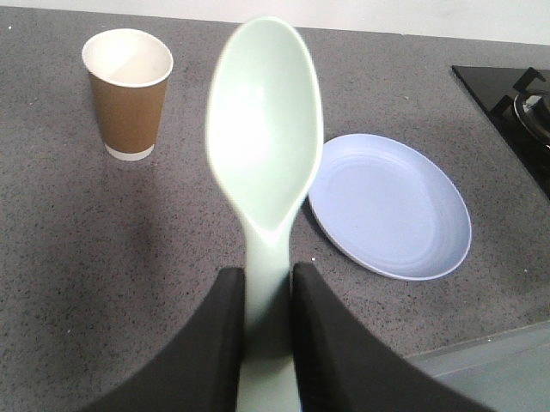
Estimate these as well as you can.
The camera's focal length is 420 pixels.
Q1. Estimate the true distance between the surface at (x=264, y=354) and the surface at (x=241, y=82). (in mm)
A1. 84 mm

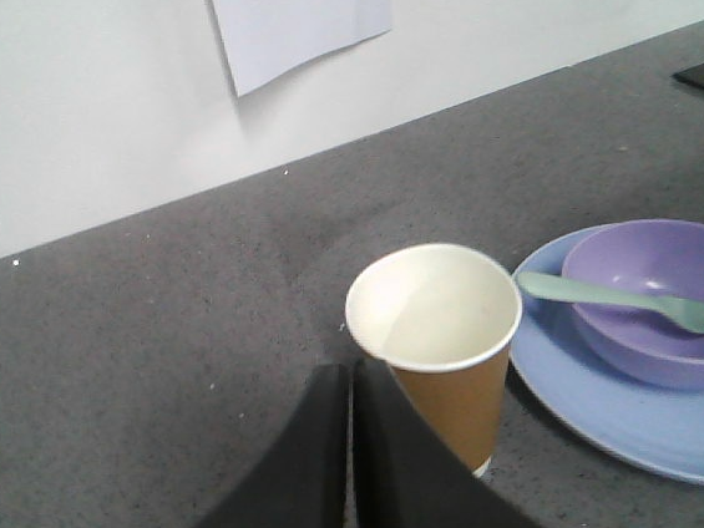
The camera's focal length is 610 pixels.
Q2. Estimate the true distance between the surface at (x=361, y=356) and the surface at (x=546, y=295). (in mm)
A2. 145 mm

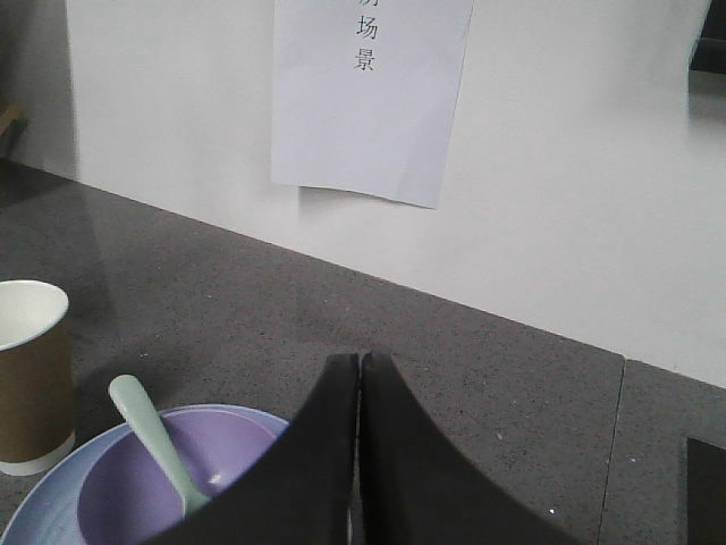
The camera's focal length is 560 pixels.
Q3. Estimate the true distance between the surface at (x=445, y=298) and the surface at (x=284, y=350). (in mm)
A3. 218 mm

